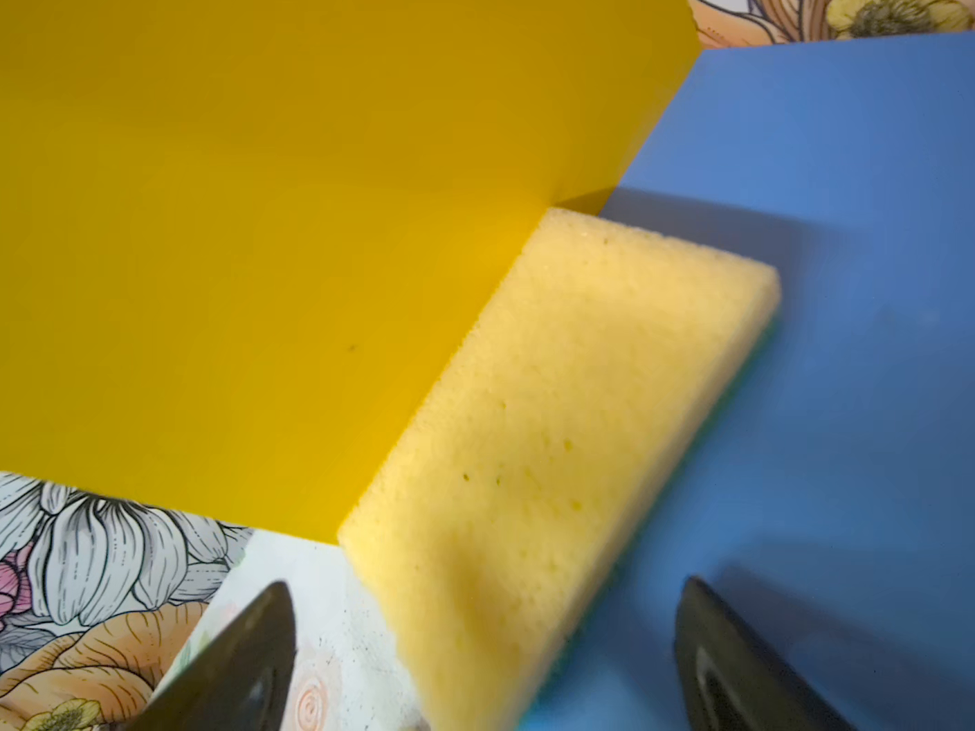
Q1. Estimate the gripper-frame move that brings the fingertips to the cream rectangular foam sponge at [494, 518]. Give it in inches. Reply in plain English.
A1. To land the fingertips on the cream rectangular foam sponge, translate the gripper 0.1 in to the right, 0.0 in up and 0.8 in forward.

